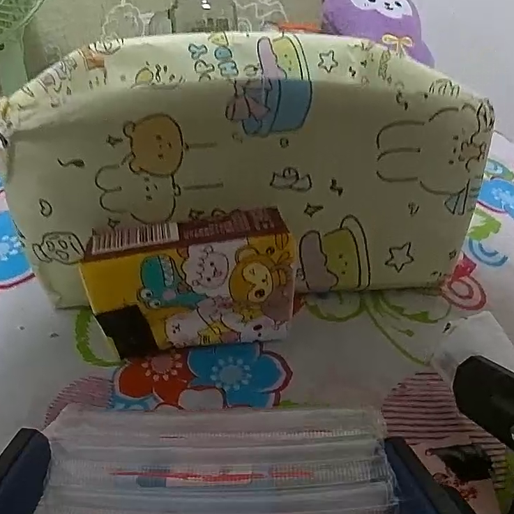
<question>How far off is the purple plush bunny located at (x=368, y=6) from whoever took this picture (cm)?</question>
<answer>Looks like 40.5 centimetres.</answer>
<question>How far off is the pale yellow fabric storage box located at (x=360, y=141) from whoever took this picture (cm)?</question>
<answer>Looks like 13.8 centimetres.</answer>
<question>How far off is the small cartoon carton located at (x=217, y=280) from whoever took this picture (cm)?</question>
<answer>Looks like 14.6 centimetres.</answer>
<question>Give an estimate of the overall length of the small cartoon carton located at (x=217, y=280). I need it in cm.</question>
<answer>It's about 7.3 centimetres long.</answer>
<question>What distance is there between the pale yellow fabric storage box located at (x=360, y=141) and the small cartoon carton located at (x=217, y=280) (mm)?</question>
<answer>72 millimetres</answer>
